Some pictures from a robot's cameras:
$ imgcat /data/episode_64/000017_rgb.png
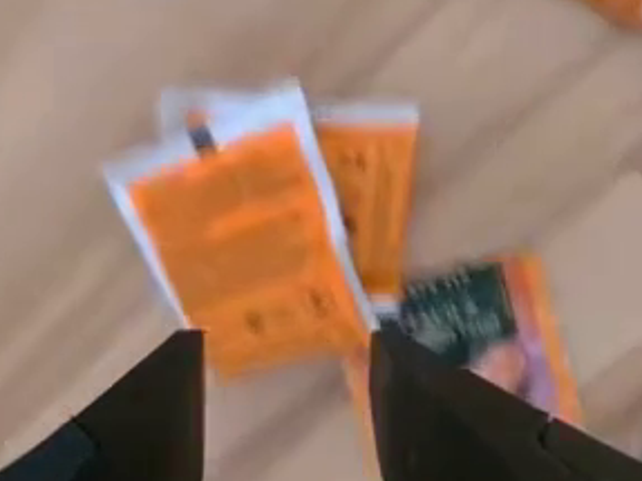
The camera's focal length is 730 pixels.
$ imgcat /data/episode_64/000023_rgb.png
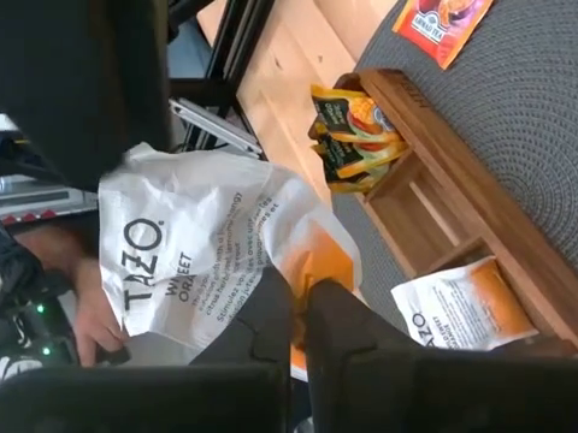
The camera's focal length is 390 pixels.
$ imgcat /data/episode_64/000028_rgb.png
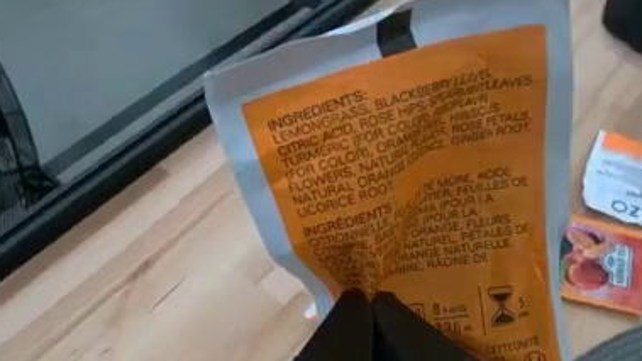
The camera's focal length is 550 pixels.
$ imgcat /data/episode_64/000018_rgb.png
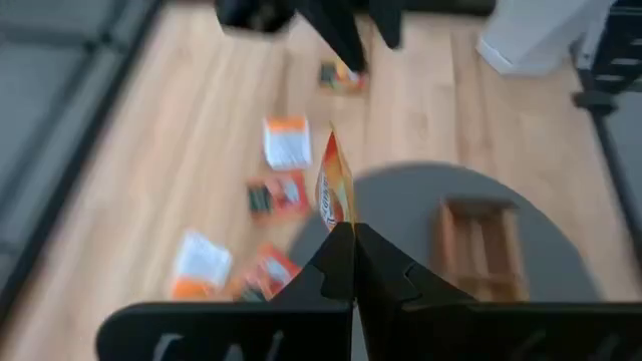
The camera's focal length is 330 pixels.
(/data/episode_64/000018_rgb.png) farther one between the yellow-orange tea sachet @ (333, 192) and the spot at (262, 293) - The spot at (262, 293)
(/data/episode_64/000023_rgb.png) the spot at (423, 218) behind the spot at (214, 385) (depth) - 31 centimeters
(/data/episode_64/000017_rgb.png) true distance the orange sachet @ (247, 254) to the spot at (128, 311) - 5 centimeters
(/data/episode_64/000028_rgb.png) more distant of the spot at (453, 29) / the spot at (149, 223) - The spot at (149, 223)
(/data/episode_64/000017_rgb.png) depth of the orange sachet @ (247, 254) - 22 centimeters
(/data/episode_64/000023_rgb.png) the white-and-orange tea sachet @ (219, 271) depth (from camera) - 11 centimeters
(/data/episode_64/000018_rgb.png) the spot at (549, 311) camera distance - 3 centimeters
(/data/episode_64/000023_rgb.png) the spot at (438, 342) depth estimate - 29 centimeters
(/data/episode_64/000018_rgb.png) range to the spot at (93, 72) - 169 centimeters
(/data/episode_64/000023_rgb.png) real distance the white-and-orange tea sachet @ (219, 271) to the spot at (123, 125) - 5 centimeters
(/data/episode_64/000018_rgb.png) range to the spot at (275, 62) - 54 centimeters
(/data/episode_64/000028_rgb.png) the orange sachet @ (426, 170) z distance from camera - 10 centimeters
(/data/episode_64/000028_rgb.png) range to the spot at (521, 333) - 11 centimeters
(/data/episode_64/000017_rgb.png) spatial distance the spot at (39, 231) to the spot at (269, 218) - 8 centimeters
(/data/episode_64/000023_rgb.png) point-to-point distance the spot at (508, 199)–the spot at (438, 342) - 11 centimeters
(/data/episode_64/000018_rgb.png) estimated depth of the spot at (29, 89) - 164 centimeters
